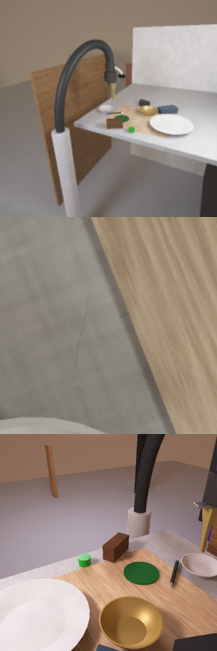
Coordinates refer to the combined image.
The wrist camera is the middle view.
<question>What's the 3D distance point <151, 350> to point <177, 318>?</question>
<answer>1.4 centimeters</answer>
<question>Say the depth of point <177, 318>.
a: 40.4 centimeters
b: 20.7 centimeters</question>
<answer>b</answer>
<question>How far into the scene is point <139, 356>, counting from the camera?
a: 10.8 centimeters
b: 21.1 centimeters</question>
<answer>b</answer>
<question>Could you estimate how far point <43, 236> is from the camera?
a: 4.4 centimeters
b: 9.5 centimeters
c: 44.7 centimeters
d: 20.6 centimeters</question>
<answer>d</answer>
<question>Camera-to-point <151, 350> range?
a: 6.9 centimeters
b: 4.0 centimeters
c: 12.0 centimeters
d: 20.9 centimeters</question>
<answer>d</answer>
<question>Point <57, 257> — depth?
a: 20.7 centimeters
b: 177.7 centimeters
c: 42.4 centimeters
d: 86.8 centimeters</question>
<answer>a</answer>
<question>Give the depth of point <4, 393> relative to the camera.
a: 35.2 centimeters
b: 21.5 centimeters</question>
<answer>b</answer>
